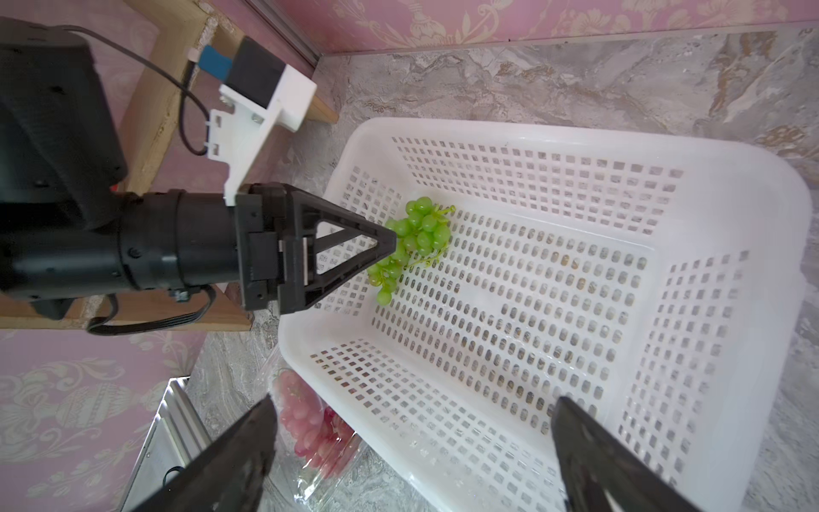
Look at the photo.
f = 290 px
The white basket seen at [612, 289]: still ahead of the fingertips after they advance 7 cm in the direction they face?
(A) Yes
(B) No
(A) Yes
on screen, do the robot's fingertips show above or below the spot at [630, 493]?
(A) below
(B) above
(B) above
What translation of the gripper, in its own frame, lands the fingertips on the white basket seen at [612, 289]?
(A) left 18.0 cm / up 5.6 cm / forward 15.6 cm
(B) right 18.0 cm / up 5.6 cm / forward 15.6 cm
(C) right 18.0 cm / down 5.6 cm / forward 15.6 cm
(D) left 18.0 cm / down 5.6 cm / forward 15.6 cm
(C) right 18.0 cm / down 5.6 cm / forward 15.6 cm
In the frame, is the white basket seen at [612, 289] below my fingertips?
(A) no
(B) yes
(A) no
